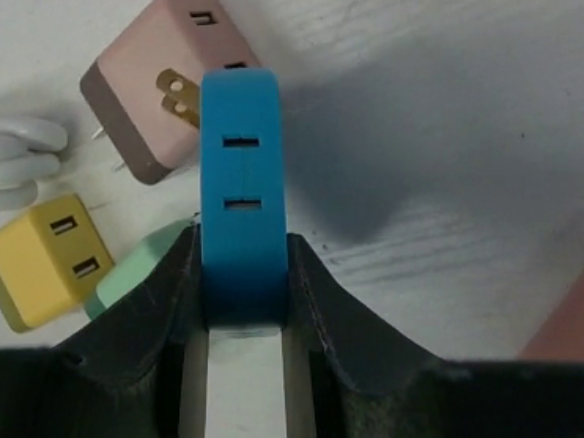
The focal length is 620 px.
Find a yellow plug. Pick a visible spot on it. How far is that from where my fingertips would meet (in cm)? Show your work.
Where the fingertips would meet: at (247, 246), depth: about 14.9 cm
Yellow plug: at (46, 260), depth: about 22.3 cm
Ahead = object depth - fingertip depth = 22.3 - 14.9 = 7.4 cm
Right of the fingertips: about -7.3 cm
Down from the fingertips: about 1.4 cm
Total distance = sqrt(ahead^2 + right^2 + down^2) = sqrt(7.4^2 + (-7.3)^2 + 1.4^2) = 10.5 cm
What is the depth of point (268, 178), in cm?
12.4
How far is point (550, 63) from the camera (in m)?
0.143
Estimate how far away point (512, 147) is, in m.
0.152
